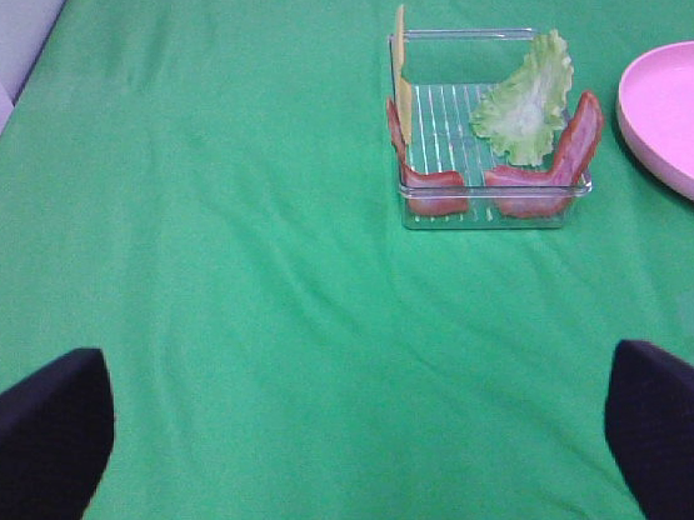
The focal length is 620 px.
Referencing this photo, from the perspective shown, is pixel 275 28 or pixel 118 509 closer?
pixel 118 509

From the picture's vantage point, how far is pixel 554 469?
35.7 cm

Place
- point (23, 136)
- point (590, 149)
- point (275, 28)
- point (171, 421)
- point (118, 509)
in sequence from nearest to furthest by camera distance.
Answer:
1. point (118, 509)
2. point (171, 421)
3. point (590, 149)
4. point (23, 136)
5. point (275, 28)

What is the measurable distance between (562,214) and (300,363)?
0.221 meters

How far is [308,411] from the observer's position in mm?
377

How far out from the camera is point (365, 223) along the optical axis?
1.521 ft

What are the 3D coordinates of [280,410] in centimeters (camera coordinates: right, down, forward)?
(-4.0, 9.0, 37.8)

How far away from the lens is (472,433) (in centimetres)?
36.9

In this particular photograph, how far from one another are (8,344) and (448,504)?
11.38 inches

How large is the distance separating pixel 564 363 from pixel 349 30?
0.393m

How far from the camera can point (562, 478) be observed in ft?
1.161

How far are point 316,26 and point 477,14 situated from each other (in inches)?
6.58

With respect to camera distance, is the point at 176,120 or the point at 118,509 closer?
the point at 118,509

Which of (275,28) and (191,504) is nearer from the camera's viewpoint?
(191,504)

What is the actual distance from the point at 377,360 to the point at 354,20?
0.385 metres

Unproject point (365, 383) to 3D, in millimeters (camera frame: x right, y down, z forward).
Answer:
(12, 76, 388)

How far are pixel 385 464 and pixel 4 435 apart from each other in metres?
0.294

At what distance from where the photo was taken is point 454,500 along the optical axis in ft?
1.140

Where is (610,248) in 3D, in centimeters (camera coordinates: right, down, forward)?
(19.2, -0.9, 44.8)

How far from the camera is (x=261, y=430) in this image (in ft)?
1.217

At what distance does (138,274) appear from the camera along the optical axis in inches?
17.23

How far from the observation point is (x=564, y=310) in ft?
1.371

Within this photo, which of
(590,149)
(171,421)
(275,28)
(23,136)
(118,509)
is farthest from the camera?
(275,28)
